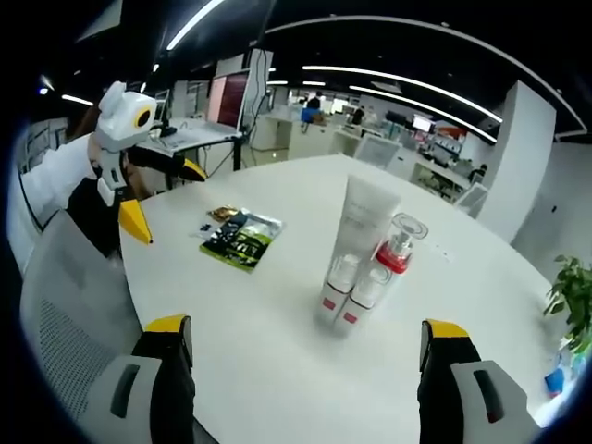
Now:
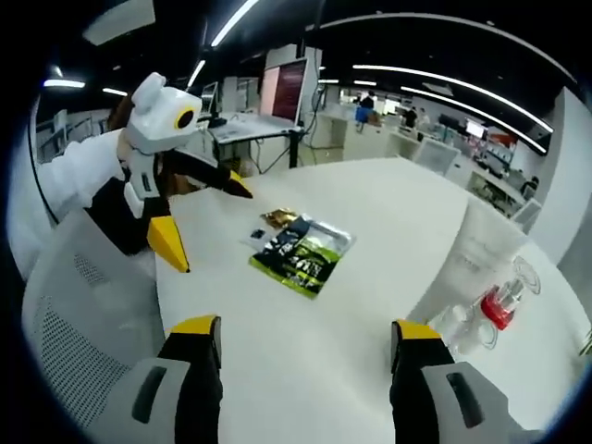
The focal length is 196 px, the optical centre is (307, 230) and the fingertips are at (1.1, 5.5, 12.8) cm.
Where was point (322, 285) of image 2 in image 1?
[257, 261]
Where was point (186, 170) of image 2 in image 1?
[146, 163]
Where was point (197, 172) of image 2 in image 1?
[156, 163]
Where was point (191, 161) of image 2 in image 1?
[150, 154]
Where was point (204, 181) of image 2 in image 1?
[163, 171]
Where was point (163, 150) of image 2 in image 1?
[126, 147]
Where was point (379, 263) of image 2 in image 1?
[306, 242]
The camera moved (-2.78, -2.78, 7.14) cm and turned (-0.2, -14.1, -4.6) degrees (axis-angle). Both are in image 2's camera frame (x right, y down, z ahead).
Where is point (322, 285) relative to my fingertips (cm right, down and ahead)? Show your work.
Same point in image 1: (257, 261)
Lens distortion: small
With the camera's turn undone = (257, 261) rotated by (0.2, 14.1, 4.6) degrees = (304, 257)
Shift in y = 257 - 285 = -28 px
Pixels from centre = 257 - 230 = 27 px
Depth = (focal length * move down - pixels from centre * move ahead) / shift = (196 * (-2.78) - 27 * 7.14) / (-28) = (-544.88 - 192.78) / (-28) = -737.66 / (-28) = 26.3 cm
Right of the camera: about 2.0 cm
Down from the camera: about 7.6 cm
Offset = (right, down, depth) - fingertips = (2.0, 7.6, 26.3) - (1.1, 5.5, 12.8) = (0.9, 2.1, 13.5) cm
Between the fingers? no
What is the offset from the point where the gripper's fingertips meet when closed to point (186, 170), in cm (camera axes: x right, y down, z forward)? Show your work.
Same point in image 1: (146, 163)
Lens distortion: too large to triangulate
Depth: about 19.4 cm
Right of the camera: about -14.6 cm
Down from the camera: about -7.2 cm
Offset = (right, down, depth) - fingertips = (-14.6, -7.2, 19.4) - (1.1, 5.5, 12.8) = (-15.7, -12.7, 6.6) cm
Between the fingers? no
